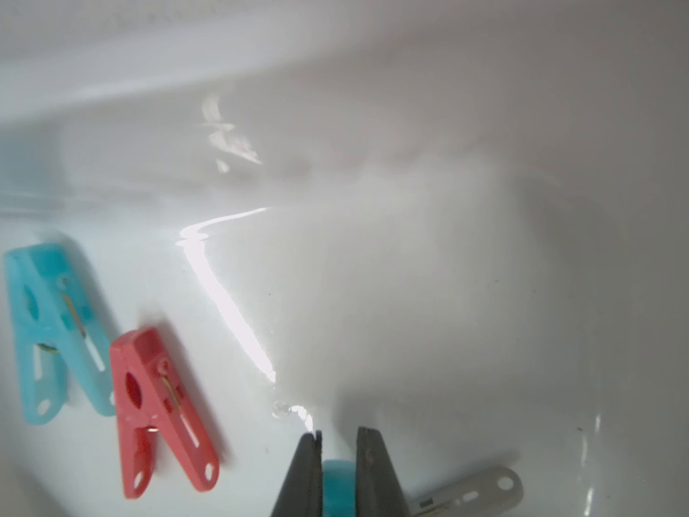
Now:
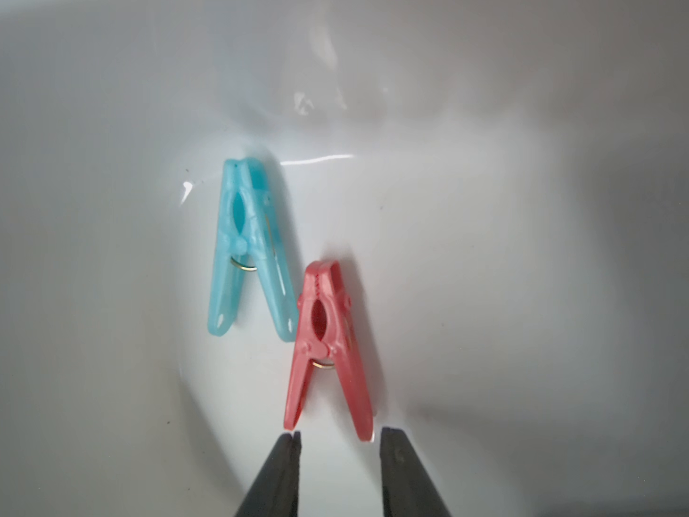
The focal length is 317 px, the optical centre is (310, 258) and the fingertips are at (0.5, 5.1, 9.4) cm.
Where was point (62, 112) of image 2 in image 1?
out of view
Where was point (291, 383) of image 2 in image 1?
[122, 455]
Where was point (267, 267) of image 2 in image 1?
[74, 349]
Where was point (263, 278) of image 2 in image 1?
[71, 360]
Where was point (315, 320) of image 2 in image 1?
[130, 391]
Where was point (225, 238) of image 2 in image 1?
[23, 328]
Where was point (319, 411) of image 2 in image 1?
[171, 469]
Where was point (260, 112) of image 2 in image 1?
[43, 205]
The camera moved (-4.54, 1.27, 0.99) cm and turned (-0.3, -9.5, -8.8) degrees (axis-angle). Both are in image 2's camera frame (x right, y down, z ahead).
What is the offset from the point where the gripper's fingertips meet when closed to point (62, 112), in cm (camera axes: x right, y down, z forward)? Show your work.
Match in image 1: out of view, so can't triangulate
Depth ≈ 7.5 cm
Right of the camera ≈ -5.9 cm
Down from the camera ≈ -3.2 cm
From the fingertips = (right, down, depth) − fingertips = (-5.9, -3.2, 7.5) − (0.5, 5.1, 9.4) = (-6.4, -8.3, -1.9) cm
Between the fingers? no
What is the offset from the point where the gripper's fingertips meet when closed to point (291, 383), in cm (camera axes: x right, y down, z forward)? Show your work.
Match in image 1: (122, 455)
Lens distortion: small
With the camera's turn undone = (122, 455) rotated by (0.3, 9.5, 8.8) degrees = (163, 412)
Shift in x = 163 − 291 = -128 px
Pixels from centre = 163 − 310 = -147 px
Depth = (focal length × move right − pixels from centre × move ahead) ÷ shift = (317 × (-4.54) − (-147) × 0.99) ÷ (-128) = (-1439.18 − (-145.53)) ÷ (-128) = -1293.65 ÷ (-128) = 10.1 cm
Right of the camera ≈ -0.6 cm
Down from the camera ≈ 3.7 cm
From the fingertips = (right, down, depth) − fingertips = (-0.6, 3.7, 10.1) − (0.5, 5.1, 9.4) = (-1.1, -1.4, 0.7) cm
Between the fingers? maybe
